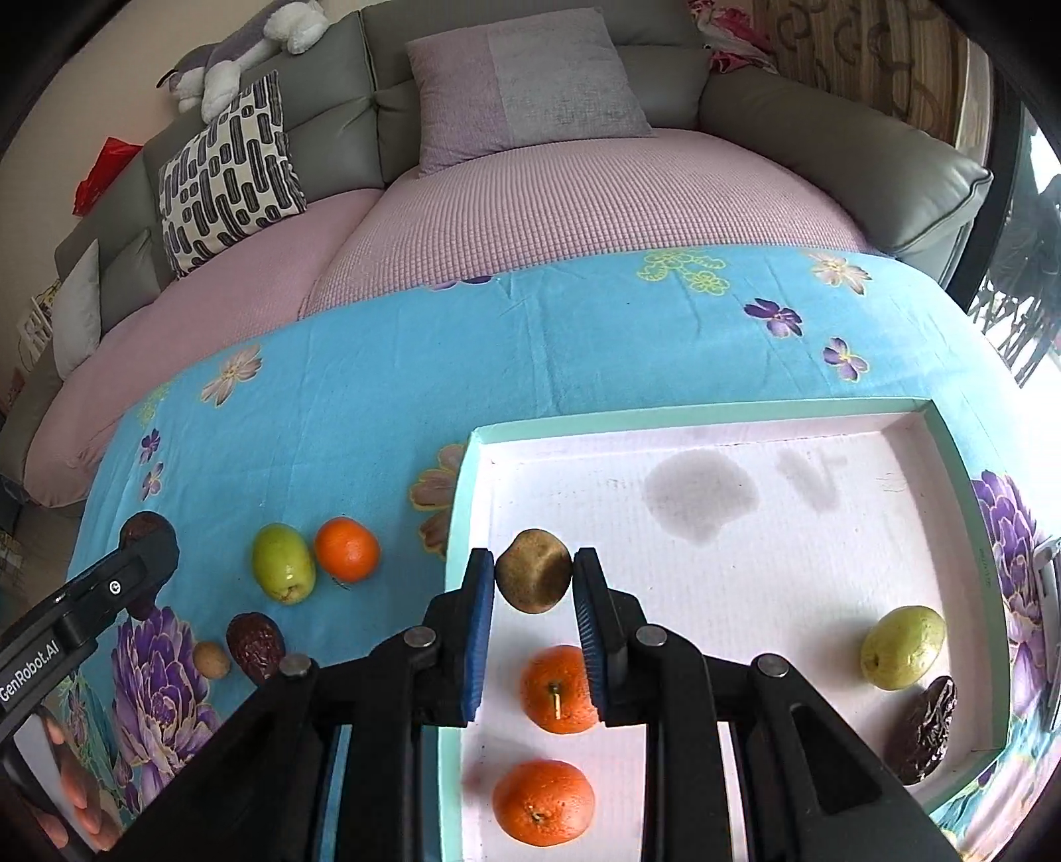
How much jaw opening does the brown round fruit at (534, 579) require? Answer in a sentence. I'd estimate 2.3cm.
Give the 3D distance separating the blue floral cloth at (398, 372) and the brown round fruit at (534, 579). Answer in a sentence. I get 21.7cm.
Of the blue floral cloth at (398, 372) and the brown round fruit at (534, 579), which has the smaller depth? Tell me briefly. Closer: the brown round fruit
